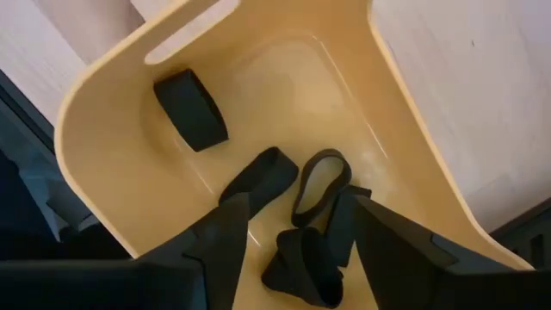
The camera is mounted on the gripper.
**How far is the yellow basket at pixel (294, 67) displaced vertically from the end effector's aim, in the end effector frame?
a) 4.6cm up
b) 4.6cm down**
a

**How far away along the pointing direction is the yellow basket at pixel (294, 67) from the gripper fingertips?
a) 24.3cm
b) 14.7cm
c) 8.9cm**
c

